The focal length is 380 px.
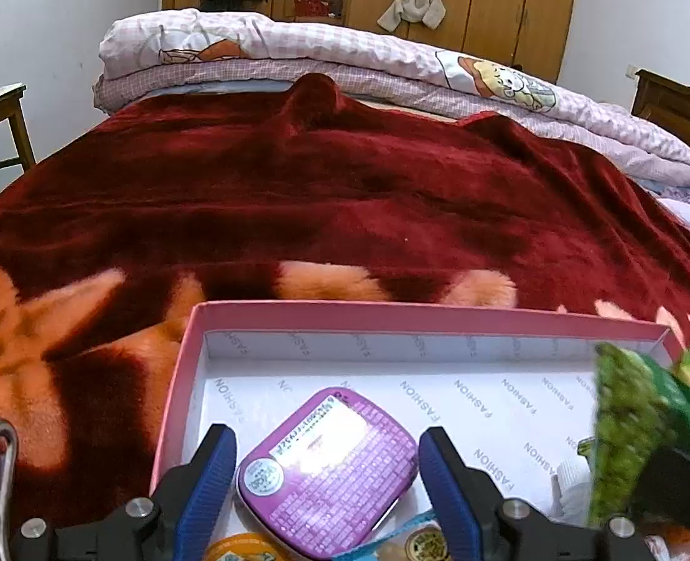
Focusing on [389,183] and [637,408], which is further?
[389,183]

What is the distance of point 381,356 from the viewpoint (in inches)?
6.47

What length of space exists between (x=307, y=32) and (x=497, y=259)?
702 mm

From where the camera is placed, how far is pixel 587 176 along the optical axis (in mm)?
536

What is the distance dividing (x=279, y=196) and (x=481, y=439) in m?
0.233

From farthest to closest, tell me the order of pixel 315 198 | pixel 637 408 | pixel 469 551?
pixel 315 198
pixel 637 408
pixel 469 551

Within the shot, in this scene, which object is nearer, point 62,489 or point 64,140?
point 62,489

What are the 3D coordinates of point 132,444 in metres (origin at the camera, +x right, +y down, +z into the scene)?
(-0.080, 0.060, 0.118)

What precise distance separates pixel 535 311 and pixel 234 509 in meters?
0.156

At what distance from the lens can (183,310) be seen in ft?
0.566

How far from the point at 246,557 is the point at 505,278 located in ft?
0.709

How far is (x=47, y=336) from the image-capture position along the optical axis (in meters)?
0.151

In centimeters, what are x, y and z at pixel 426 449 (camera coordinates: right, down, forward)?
(2.6, 5.1, 10.6)

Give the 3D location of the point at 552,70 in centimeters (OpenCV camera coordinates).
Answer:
(155.4, -163.7, 225.3)

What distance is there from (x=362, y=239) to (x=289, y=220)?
0.169 ft

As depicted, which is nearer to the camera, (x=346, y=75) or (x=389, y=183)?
(x=389, y=183)

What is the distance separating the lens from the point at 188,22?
0.671m

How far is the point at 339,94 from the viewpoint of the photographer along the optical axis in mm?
600

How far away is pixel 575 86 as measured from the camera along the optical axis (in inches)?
82.45

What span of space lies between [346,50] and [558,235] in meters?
0.622

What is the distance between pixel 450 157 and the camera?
18.78 inches

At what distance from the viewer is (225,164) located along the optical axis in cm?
34.9

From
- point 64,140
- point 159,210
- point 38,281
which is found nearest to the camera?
point 38,281
